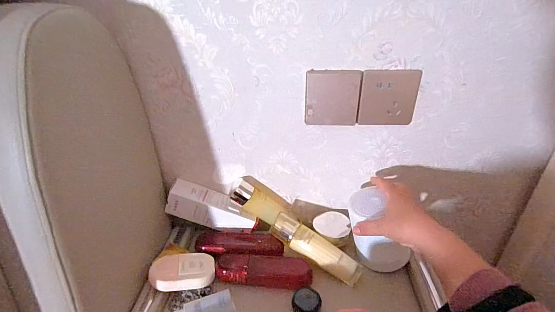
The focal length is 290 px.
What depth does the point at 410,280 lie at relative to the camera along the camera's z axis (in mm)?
498

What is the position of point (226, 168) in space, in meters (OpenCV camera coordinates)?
(-0.099, 0.024, 0.571)

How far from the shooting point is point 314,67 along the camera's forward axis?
0.453 m

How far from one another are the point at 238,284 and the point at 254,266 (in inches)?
1.60

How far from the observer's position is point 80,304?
37.7 cm

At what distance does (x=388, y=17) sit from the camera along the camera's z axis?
1.357 feet

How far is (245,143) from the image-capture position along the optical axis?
538 millimetres

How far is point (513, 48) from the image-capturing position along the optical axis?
1.380 ft

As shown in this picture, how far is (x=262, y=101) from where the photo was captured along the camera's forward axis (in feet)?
1.616

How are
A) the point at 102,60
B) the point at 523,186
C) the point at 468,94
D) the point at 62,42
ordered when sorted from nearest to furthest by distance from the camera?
the point at 62,42 → the point at 102,60 → the point at 468,94 → the point at 523,186

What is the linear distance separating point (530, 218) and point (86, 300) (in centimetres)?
72.0

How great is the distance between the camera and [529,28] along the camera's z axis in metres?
0.405

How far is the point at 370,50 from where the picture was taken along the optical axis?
436 millimetres

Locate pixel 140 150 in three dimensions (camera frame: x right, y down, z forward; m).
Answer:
(-0.239, -0.009, 0.513)

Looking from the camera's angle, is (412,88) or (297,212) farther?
(297,212)

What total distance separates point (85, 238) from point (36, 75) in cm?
21.3

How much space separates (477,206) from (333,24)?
43.7 cm

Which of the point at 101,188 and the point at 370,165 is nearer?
the point at 101,188

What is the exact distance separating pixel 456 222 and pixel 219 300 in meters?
0.471

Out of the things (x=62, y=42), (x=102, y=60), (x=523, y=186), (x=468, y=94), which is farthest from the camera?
(x=523, y=186)

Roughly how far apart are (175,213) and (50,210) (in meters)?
0.256

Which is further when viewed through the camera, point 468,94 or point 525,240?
point 525,240

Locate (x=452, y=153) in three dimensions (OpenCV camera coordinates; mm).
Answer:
(304, -5, 512)
